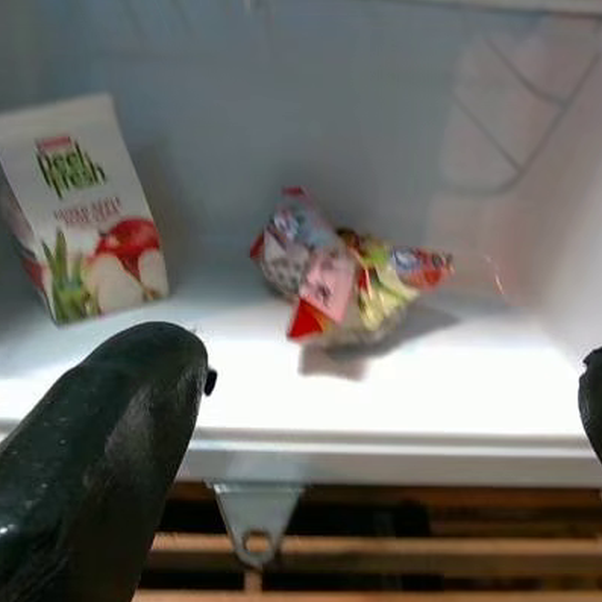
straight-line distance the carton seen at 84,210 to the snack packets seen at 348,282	15.1 cm
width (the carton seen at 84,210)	7.2 cm
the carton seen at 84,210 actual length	11.8 cm
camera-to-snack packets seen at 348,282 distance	32.5 cm
